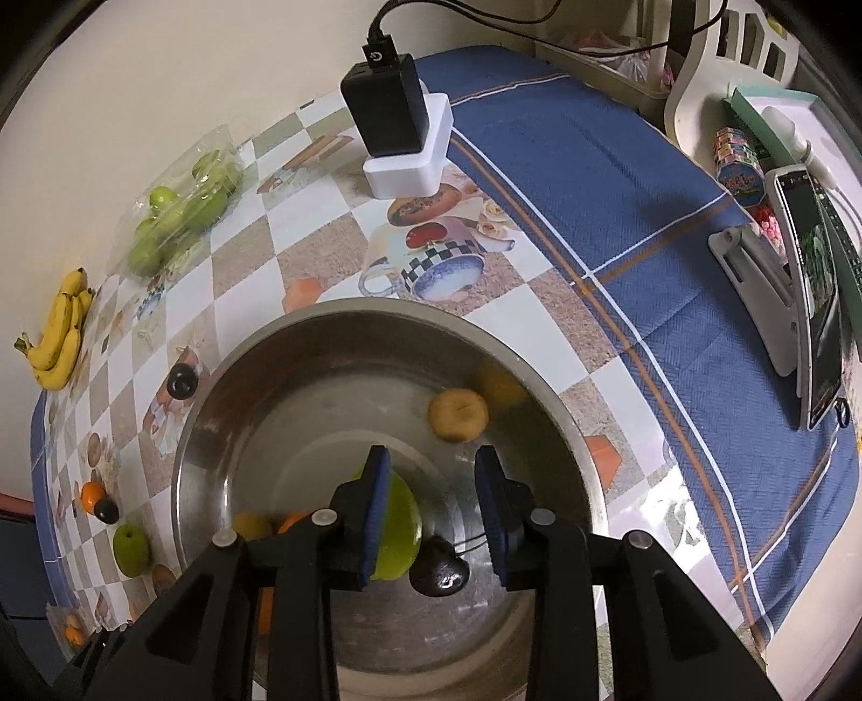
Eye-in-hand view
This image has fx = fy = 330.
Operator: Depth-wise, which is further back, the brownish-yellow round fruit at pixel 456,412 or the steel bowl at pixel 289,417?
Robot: That's the steel bowl.
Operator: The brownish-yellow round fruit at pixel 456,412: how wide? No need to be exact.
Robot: Just about 3 cm.
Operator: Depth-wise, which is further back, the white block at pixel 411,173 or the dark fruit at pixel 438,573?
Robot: I'd go with the white block.
